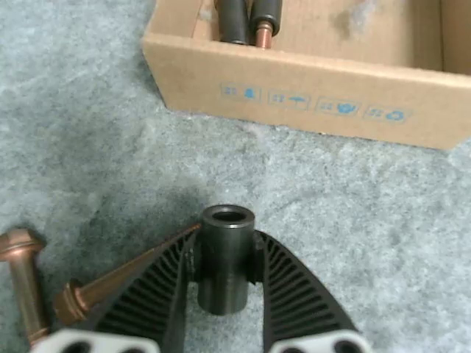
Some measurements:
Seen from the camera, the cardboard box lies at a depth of five inches.
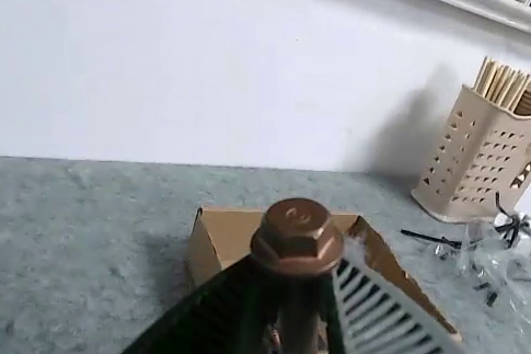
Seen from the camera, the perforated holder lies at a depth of twenty-three inches.
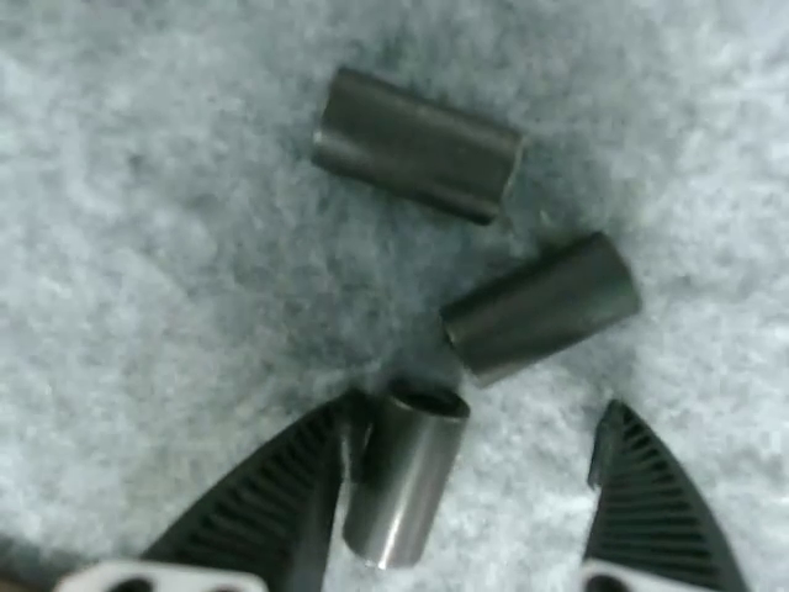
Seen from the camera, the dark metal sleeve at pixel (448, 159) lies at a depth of three inches.
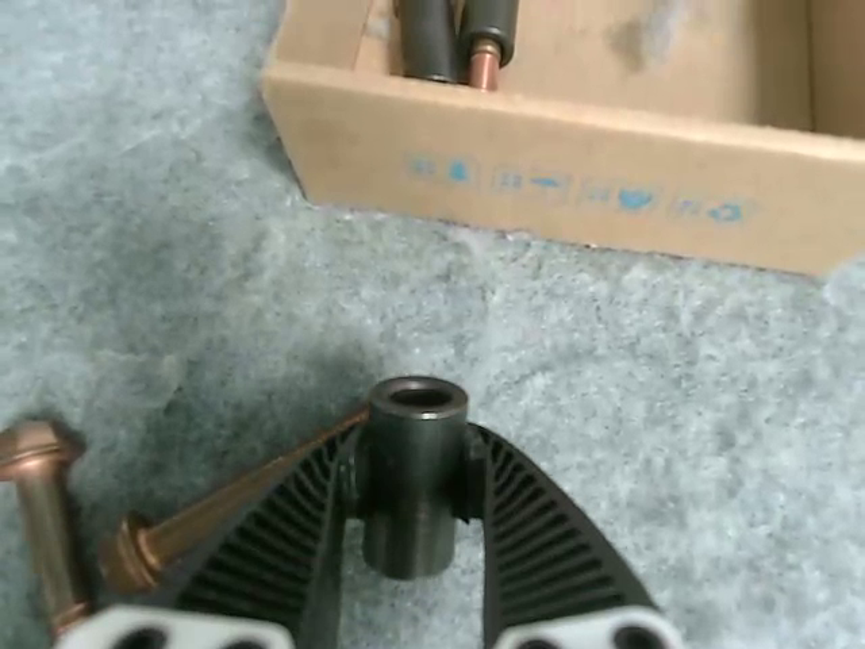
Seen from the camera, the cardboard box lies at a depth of five inches.
